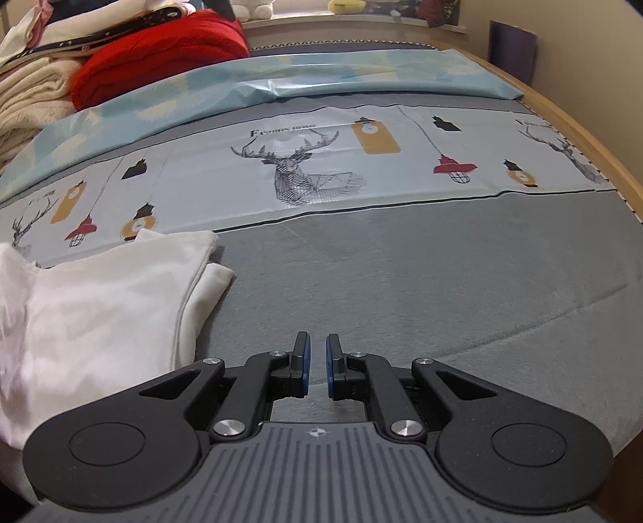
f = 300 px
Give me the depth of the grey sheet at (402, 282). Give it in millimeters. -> 294 millimeters
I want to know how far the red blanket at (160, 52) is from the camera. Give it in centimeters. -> 57.7 centimeters
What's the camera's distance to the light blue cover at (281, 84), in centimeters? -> 62.4 centimeters
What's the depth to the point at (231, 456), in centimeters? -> 4.9 centimeters
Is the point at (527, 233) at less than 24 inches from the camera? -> yes
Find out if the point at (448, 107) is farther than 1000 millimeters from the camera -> no
